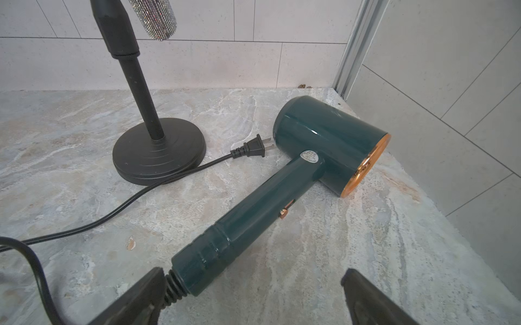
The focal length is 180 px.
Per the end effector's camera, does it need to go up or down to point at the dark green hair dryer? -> up
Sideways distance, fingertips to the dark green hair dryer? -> right 8.2 cm
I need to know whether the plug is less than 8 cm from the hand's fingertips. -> no
